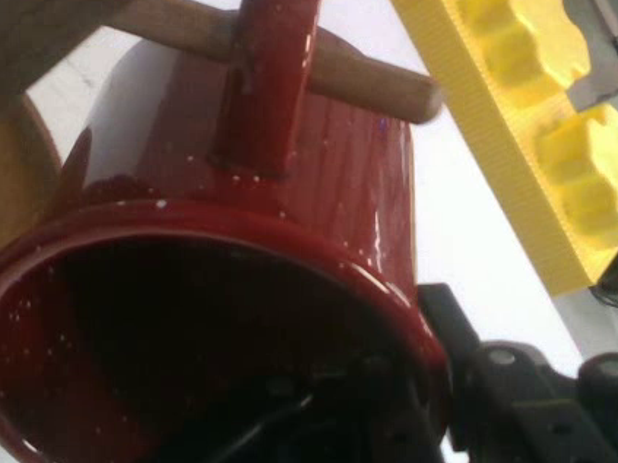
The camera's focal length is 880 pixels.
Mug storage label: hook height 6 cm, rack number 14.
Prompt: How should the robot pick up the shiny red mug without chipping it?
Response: Gently, by its handle

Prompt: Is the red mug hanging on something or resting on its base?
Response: It is hanging by its handle on a wooden peg.

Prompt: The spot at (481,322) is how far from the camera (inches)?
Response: 18.8 inches

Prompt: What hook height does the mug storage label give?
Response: The label gives a hook height of 6 cm.

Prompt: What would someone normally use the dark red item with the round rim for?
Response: Drinking hot beverages

